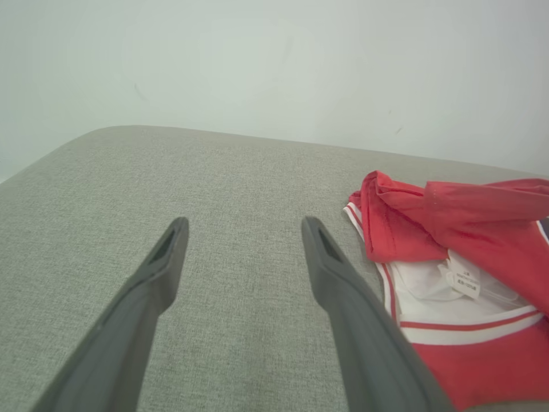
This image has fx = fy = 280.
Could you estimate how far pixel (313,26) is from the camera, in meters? 0.542 meters
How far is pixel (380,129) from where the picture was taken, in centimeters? 65.1 centimeters
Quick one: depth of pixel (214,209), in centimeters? 27.0 centimeters
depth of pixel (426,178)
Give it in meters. 0.393 meters
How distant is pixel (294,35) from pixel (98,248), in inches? 20.9 inches
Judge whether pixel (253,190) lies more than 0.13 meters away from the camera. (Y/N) Y
